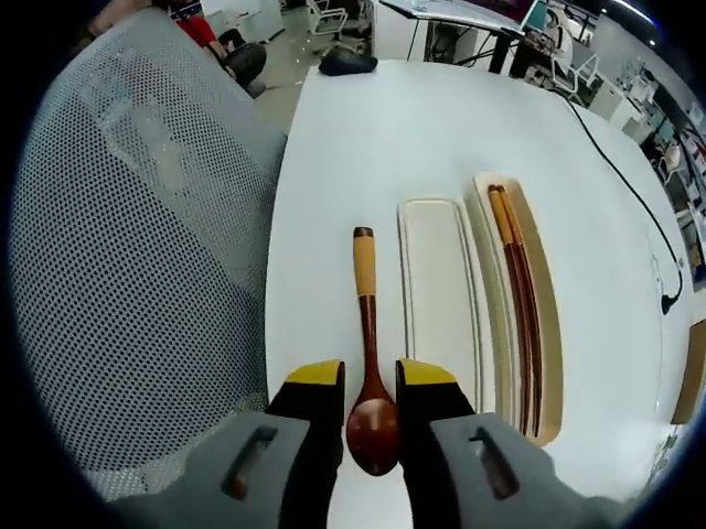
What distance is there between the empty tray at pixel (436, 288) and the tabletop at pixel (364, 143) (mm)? 166 mm
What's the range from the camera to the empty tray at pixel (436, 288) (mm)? 169 mm
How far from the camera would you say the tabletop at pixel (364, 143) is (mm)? 229 mm
